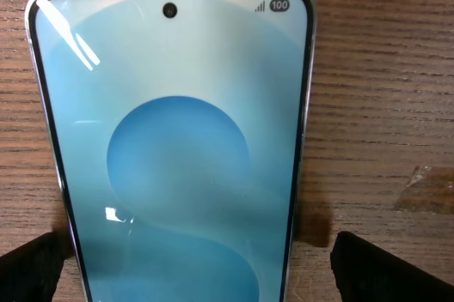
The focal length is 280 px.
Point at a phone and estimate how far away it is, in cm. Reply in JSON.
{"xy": [174, 70], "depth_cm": 7.3}
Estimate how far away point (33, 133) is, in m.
0.083
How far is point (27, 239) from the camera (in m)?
0.096
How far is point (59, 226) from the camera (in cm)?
9.4
